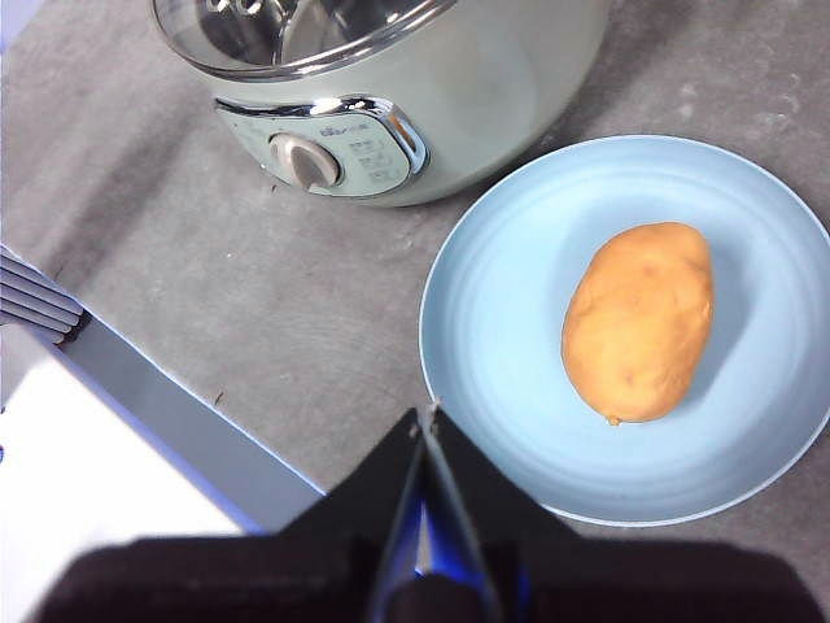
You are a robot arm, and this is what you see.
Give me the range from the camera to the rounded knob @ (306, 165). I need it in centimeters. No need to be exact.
Approximately 31 centimeters

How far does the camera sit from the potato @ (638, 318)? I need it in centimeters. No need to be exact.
Approximately 25 centimeters

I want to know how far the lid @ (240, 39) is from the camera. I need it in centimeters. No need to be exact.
Approximately 34 centimeters

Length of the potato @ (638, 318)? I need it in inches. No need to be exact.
Approximately 4 inches

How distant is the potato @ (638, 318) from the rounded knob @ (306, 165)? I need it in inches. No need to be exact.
Approximately 7 inches

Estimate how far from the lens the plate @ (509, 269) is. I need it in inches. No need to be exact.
Approximately 13 inches

